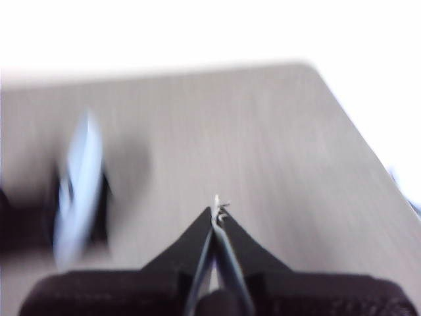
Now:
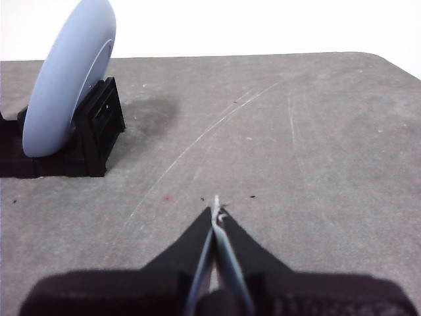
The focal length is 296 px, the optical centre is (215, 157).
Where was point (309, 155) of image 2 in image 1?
[256, 212]
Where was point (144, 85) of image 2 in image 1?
[121, 124]
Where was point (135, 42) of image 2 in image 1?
[102, 62]
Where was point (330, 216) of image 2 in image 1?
hidden
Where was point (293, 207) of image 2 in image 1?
hidden
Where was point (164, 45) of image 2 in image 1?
[131, 64]
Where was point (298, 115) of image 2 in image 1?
[250, 163]
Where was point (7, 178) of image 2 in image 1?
[40, 253]
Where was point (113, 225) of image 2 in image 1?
hidden
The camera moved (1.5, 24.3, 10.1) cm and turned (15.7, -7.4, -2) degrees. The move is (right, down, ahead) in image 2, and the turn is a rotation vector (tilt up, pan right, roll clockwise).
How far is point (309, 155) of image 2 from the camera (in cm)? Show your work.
Match in image 1: (256, 212)
Lens distortion: small
With the camera's turn undone = (256, 212) rotated by (-15.7, 7.4, 2) degrees = (298, 308)
Shift in y = 308 − 155 = 153 px
Pixels from centre = 308 − 157 = 151 px
Depth = (focal length × move down − pixels from centre × move ahead) ÷ shift = (296 × 24.3 − 151 × 10.1) ÷ 153 = (7192.8 − 1525.1) ÷ 153 = 5667.7 ÷ 153 = 37.0 cm
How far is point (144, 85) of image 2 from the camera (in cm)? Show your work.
Match in image 1: (121, 124)
Lens distortion: small
With the camera's turn undone = (121, 124) rotated by (-15.7, 7.4, 2) degrees = (161, 203)
Shift in y = 203 − 85 = 118 px
Pixels from centre = 203 − 157 = 46 px
Depth = (focal length × move down − pixels from centre × move ahead) ÷ shift = (296 × 24.3 − 46 × 10.1) ÷ 118 = (7192.8 − 464.6) ÷ 118 = 6728.2 ÷ 118 = 57.0 cm
